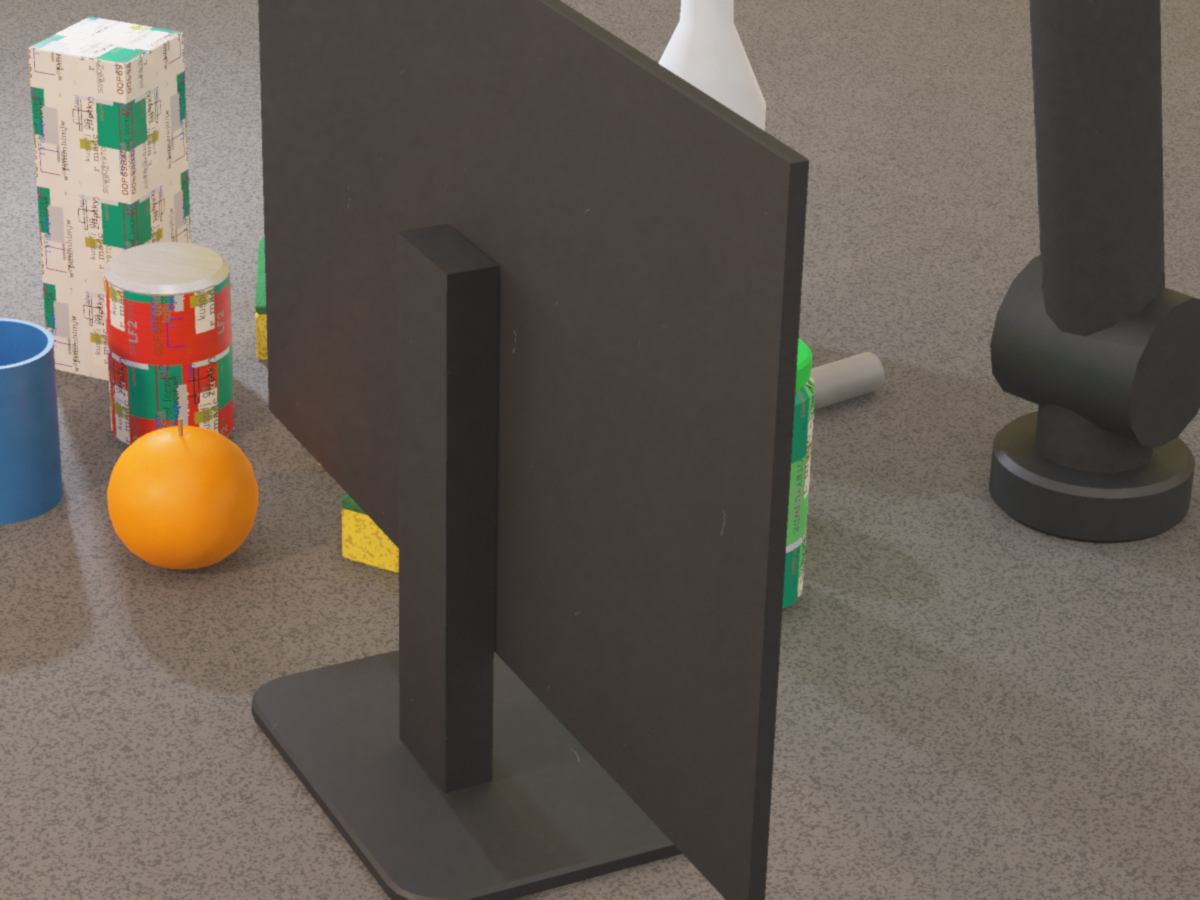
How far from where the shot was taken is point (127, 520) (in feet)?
5.30

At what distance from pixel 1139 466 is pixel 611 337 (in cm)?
57.1

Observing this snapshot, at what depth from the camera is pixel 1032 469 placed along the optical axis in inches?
67.29

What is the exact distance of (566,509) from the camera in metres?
1.31

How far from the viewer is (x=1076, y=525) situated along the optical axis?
1.70 meters

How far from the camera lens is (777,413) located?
1.12m

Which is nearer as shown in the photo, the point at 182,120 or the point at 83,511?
the point at 83,511

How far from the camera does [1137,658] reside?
1587 millimetres

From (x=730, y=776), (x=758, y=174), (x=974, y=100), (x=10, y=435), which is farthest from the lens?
(x=974, y=100)

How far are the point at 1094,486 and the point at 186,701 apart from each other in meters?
0.53

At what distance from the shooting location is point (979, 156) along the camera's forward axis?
2.27 metres

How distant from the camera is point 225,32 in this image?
2.49m

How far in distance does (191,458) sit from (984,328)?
1.985ft

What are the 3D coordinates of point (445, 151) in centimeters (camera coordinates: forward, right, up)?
(135.9, -7.0, 13.6)

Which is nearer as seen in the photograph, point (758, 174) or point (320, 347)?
point (758, 174)

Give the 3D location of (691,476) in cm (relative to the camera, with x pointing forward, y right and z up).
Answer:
(119.3, 3.7, -1.1)

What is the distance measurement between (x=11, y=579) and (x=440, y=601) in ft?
1.13
